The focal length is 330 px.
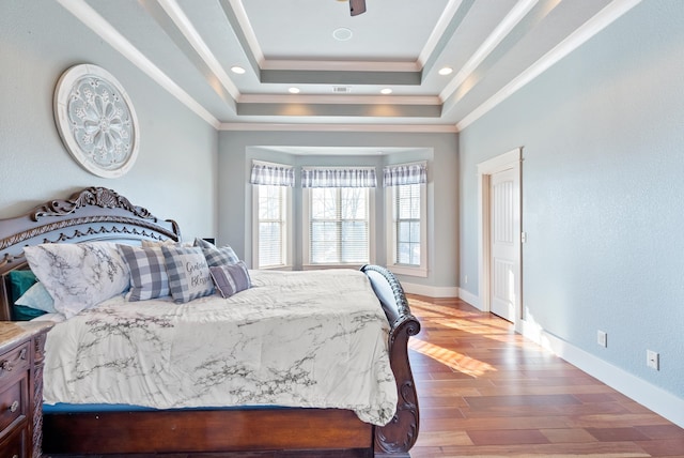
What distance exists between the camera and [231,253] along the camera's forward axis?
9.35 ft

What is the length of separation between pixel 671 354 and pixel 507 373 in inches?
40.4

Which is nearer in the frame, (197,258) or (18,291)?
(18,291)

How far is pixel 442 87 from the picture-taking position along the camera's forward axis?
173 inches

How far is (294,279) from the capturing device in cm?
276

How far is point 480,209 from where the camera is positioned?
15.0ft

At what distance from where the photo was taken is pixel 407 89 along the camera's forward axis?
14.5 feet

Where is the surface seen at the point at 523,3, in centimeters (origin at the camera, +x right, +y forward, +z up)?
(148, 271, 183)

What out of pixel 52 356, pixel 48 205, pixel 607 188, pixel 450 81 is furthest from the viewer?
pixel 450 81

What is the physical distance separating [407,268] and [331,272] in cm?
296

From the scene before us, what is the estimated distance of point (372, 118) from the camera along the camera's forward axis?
4.77 meters

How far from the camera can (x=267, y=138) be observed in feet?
16.7

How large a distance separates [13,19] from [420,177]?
4.76 metres

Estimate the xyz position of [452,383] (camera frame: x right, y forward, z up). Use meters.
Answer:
(0.84, 2.53, -1.17)

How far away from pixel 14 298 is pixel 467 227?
16.0 ft

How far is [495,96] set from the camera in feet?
13.4

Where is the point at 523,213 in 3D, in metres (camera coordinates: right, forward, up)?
(2.00, 3.67, 0.17)

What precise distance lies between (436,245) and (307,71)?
10.5 feet

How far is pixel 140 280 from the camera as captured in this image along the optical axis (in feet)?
6.84

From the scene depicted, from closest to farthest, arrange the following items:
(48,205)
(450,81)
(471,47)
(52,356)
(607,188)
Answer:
(52,356)
(48,205)
(607,188)
(471,47)
(450,81)

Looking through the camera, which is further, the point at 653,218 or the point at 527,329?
the point at 527,329

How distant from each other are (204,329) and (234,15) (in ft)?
9.30
